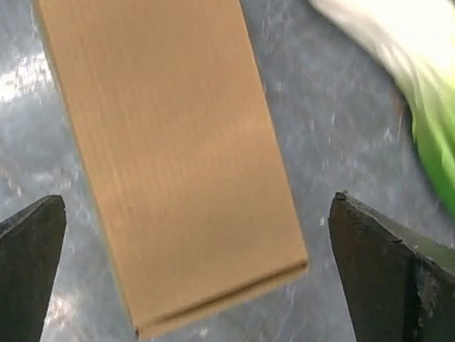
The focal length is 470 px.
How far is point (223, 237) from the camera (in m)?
0.218
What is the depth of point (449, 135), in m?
0.257
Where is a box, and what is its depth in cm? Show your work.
Position in the image: (197, 215)
Opposite edges: (77, 144), (264, 94)
Apparent span = √((264 - 77)² + (144 - 94)²) = 194 px
Real span ≈ 8.9 cm
Distance from the camera = focal length · real span / apparent span = 470 · 8.9 / 194 = 21.6 cm
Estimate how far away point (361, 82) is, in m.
0.288
